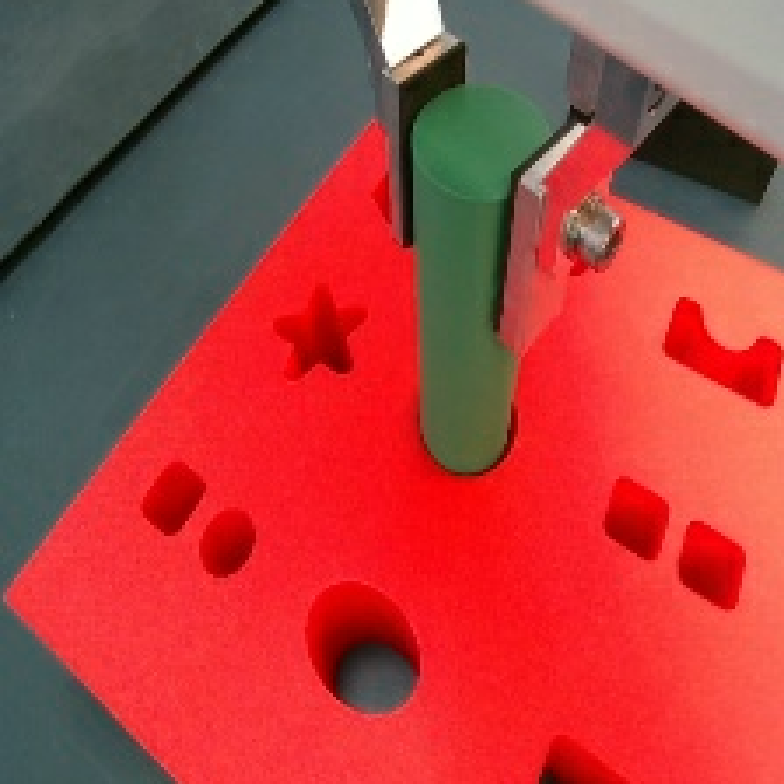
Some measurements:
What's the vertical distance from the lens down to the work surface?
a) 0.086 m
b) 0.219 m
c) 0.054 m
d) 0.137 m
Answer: b)
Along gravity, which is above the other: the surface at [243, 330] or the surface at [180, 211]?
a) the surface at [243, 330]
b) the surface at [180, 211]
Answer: a)
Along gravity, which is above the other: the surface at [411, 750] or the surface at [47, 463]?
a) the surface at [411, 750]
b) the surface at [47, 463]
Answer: a)
